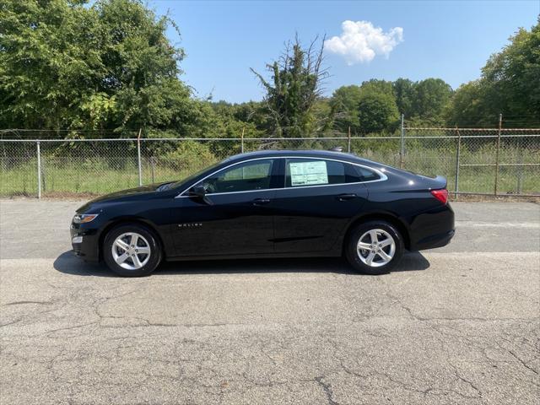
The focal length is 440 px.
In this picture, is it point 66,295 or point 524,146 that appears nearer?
point 66,295

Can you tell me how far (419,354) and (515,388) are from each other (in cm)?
67

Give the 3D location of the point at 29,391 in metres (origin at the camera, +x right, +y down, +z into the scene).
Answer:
(-1.62, 1.27, 2.94)

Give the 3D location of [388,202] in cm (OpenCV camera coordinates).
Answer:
(145, -1, 536)

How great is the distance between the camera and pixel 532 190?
504 inches

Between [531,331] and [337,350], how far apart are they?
1764mm

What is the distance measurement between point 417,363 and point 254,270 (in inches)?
106

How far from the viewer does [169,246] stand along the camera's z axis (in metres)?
5.37

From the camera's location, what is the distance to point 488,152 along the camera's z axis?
1350 cm

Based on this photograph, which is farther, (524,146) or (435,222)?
(524,146)

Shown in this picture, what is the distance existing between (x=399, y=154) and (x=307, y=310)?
10.1 m

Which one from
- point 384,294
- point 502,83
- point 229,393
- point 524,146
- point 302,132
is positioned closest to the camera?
point 229,393

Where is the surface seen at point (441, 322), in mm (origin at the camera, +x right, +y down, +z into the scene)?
(1566, 1096, 3982)

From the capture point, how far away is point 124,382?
9.99 feet

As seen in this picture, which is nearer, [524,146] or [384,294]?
[384,294]

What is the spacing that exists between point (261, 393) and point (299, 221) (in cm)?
269

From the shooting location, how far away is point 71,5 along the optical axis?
64.5 ft

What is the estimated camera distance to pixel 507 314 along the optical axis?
13.7ft

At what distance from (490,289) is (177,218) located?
369 centimetres

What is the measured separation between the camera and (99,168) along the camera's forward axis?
13.5 m

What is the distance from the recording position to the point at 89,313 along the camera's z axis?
14.0 feet

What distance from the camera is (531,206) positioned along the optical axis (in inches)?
425

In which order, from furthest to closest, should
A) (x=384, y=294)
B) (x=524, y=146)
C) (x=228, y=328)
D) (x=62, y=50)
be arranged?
(x=62, y=50) → (x=524, y=146) → (x=384, y=294) → (x=228, y=328)
